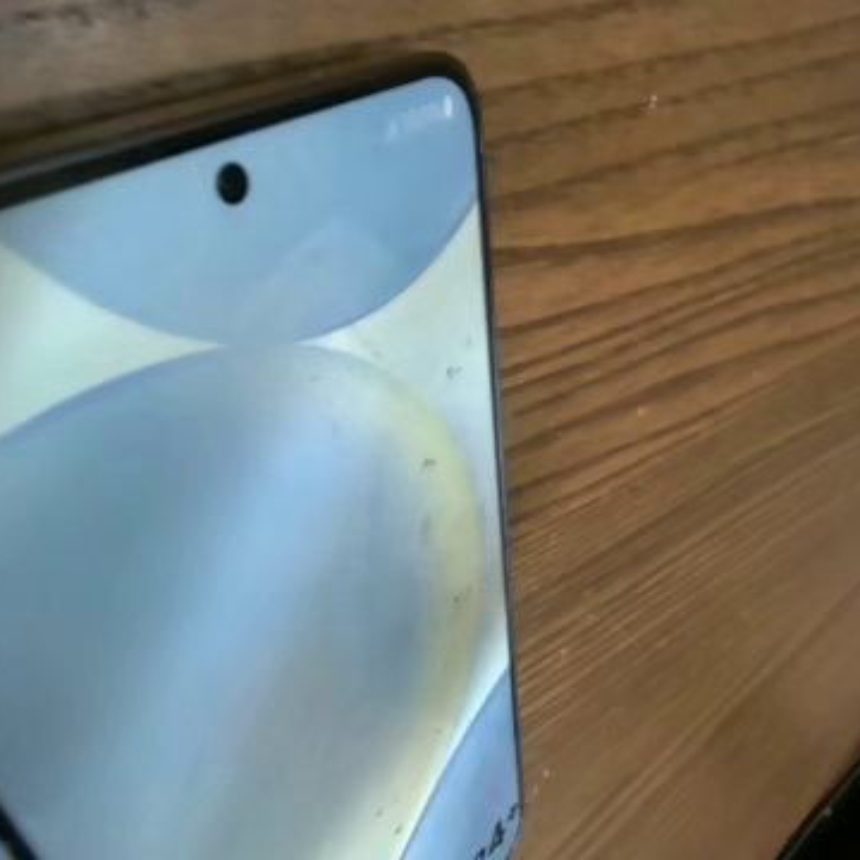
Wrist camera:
The sideways and vertical offset from the gripper's axis to the phone is 3.7 cm to the left and 3.7 cm up.
